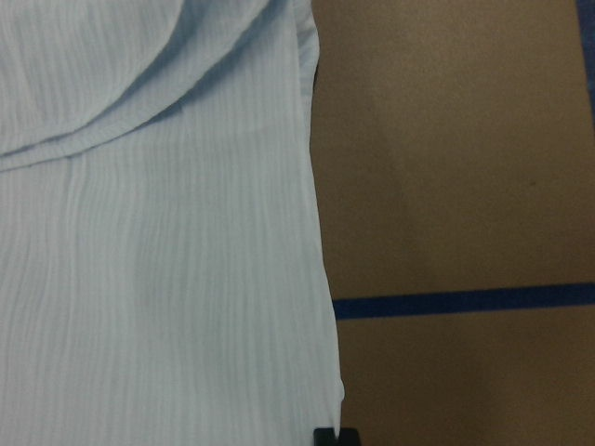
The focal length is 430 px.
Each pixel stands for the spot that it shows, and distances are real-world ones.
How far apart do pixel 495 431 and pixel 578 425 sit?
0.035 meters

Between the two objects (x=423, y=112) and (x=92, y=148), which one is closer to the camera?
(x=423, y=112)

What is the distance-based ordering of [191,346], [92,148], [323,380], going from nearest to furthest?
[323,380] → [191,346] → [92,148]

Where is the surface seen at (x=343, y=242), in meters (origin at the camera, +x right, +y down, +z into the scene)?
(0.022, 0.010, 0.209)

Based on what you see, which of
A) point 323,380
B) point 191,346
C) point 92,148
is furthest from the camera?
point 92,148

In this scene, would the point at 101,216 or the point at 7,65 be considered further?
the point at 7,65

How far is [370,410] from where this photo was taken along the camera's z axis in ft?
0.657

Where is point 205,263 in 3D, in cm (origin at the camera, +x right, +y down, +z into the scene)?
(-4.6, 2.1, 21.3)

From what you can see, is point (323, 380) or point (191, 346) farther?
point (191, 346)

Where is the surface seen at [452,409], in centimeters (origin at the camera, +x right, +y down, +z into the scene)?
(7.0, 8.5, 19.5)

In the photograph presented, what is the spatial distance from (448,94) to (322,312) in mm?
121

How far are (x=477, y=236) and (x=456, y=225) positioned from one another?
0.011 metres

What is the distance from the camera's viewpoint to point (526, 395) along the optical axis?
0.626 feet

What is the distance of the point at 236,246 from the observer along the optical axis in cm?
21.1

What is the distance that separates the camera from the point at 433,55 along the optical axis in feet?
0.690

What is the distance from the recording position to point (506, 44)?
0.674ft

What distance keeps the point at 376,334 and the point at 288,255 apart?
0.056 m

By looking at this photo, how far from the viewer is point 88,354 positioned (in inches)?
8.58

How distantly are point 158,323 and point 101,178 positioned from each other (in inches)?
3.26

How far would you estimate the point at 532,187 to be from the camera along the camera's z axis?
0.198m

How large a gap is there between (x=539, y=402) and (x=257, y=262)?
14.2 cm

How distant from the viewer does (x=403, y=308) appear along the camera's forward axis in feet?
0.663

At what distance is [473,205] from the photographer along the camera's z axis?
0.201 meters
